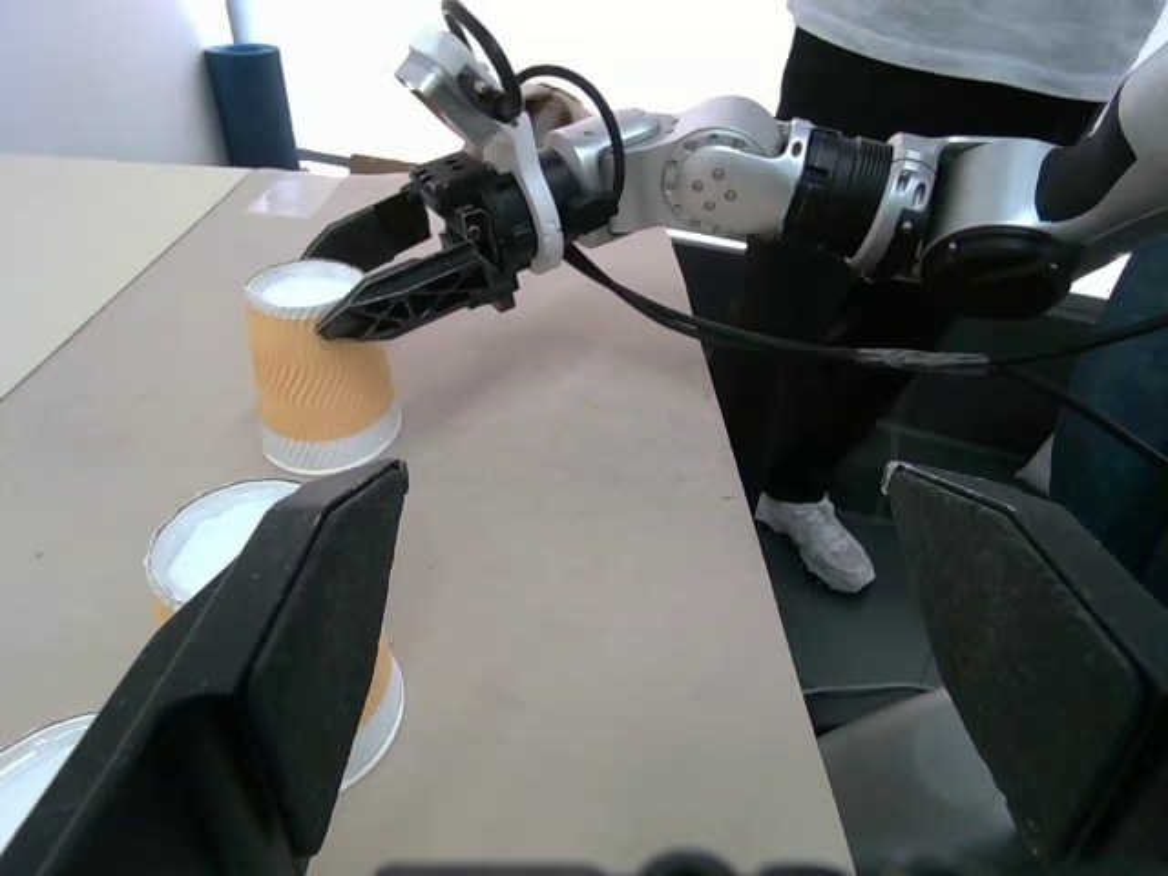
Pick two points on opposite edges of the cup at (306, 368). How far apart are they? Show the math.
Real size ~ 5.9 cm
Edge pixels: (256, 380), (384, 351)
Apparent size = sqrt((384 - 256)**2 + (380 - 351)**2) = 131 px
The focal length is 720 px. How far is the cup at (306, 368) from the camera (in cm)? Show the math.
Distance = focal length * real size / apparent size = 720 * 5.9 / 131 = 32.4 cm
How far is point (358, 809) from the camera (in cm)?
22.7
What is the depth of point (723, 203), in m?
0.35
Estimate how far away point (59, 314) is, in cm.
46.2
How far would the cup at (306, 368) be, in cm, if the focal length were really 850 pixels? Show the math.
Distance = focal length * real size / apparent size = 850 * 5.9 / 131 = 38.3 cm
